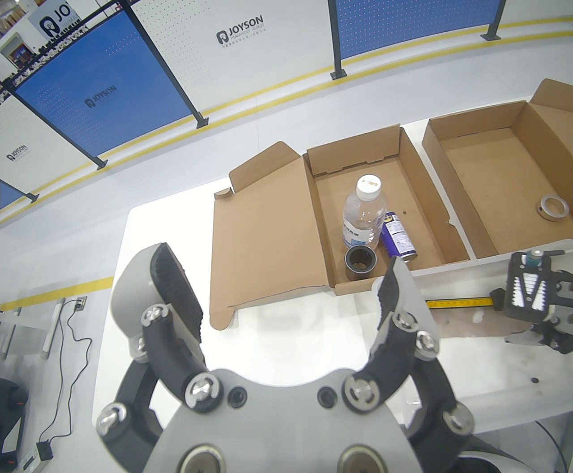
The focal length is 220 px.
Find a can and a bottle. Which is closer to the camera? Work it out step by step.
Can: pixel (395, 238), depth ≈ 37.4 cm
Bottle: pixel (365, 209), depth ≈ 29.6 cm
Comparison: 29.6 < 37.4
Closer: bottle
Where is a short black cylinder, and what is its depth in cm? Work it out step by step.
Position in the image: (361, 258)
Opposite edges: (359, 245), (362, 279)
Size in pixels = √((362 - 359)² + (279 - 245)²) = 34 px
Actual size ≈ 5.6 cm
Depth = focal length × actual size / size in pixels = 220 × 5.6 / 34 = 36.2 cm
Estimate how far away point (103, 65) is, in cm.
175.1
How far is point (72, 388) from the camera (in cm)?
134.9
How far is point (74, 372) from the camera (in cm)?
139.9
